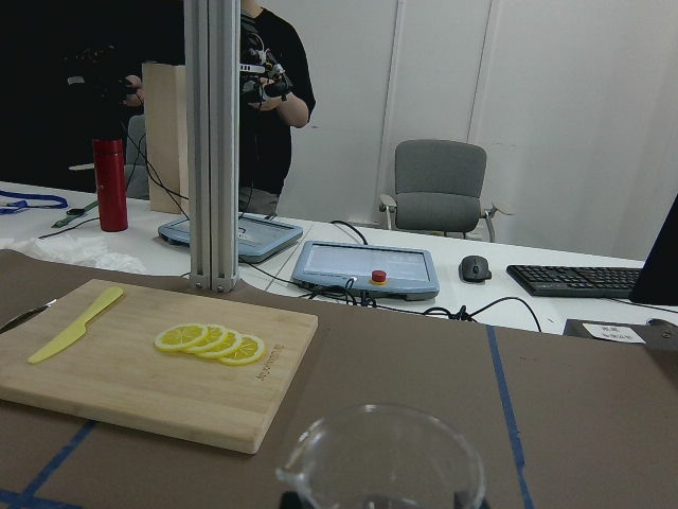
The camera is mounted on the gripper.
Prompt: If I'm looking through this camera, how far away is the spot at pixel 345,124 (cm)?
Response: 250.4

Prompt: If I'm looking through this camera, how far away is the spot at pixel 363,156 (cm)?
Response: 254.9

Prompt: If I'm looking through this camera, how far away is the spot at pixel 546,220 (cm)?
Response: 255.0

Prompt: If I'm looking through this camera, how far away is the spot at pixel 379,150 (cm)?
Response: 252.7

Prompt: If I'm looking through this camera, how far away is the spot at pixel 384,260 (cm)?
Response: 109.2

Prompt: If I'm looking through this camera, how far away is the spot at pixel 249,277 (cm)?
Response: 101.5

